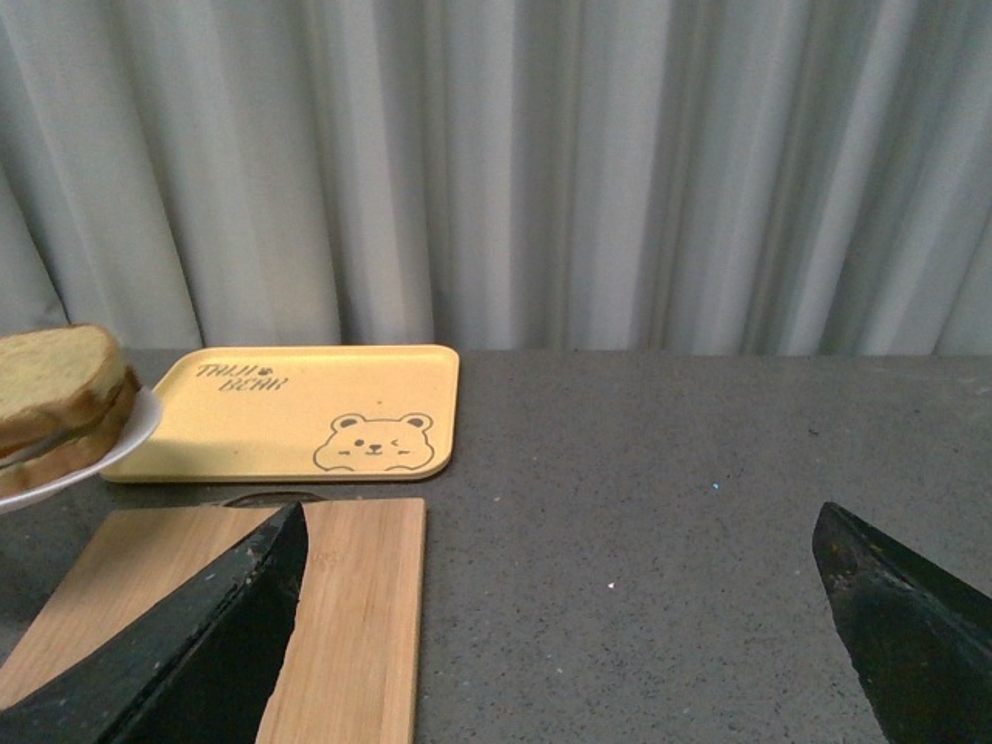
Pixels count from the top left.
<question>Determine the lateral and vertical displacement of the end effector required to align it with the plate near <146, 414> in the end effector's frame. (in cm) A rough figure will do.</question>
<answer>24 centimeters left, then 15 centimeters down</answer>
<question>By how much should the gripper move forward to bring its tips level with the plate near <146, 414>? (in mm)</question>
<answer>264 millimeters</answer>
